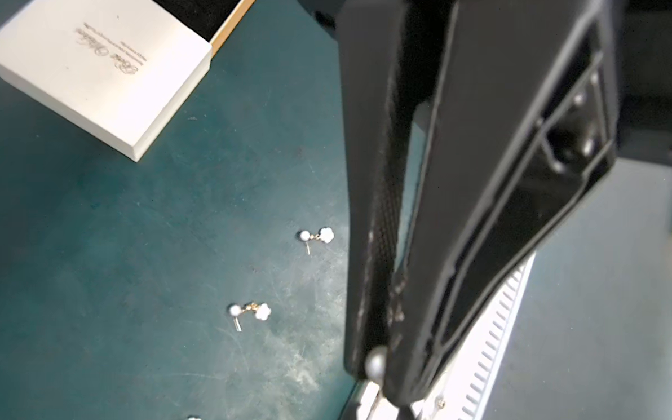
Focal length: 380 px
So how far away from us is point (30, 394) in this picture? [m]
Maybe 0.256 m.

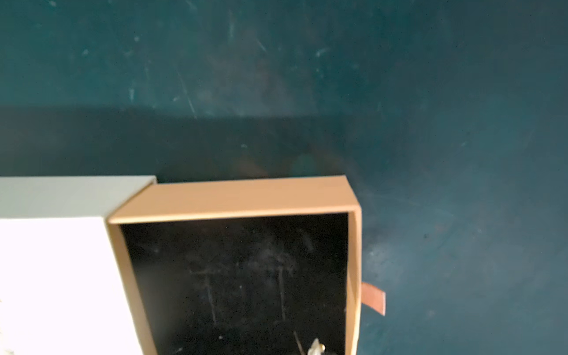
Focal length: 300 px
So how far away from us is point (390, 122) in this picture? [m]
Maybe 0.120 m.

